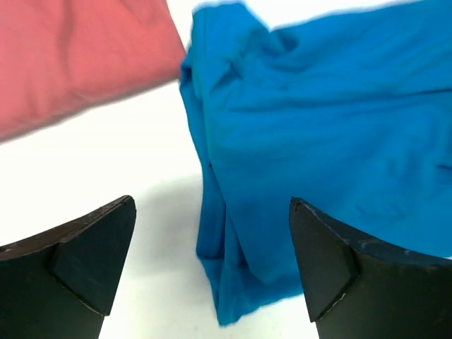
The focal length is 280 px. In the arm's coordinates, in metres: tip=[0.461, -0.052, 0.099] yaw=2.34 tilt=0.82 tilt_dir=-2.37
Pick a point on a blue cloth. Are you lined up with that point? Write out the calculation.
Blue cloth: at (325, 111)
Spot straight below the gripper: (215, 186)
Gap right in the picture ~ 0.083 m
Gap up in the picture ~ 0.059 m
Picture right, in the arm's axes = (cos(yaw), sin(yaw)) = (cos(2.34), sin(2.34)) = (-0.696, 0.718)
Picture up, in the arm's axes = (-sin(yaw), cos(yaw)) = (-0.718, -0.696)
Move = gap right * picture right + gap up * picture up = 0.083 * (-0.696, 0.718) + 0.059 * (-0.718, -0.696) = (-0.100, 0.019) m
Goal = tip + move = (0.461, -0.052) + (-0.100, 0.019) = (0.361, -0.033) m
Length of the move = sqrt((-0.100)**2 + 0.019**2) = 0.102 m
Lined up (within 0.02 m)? 0.102 >= 0.02, so no
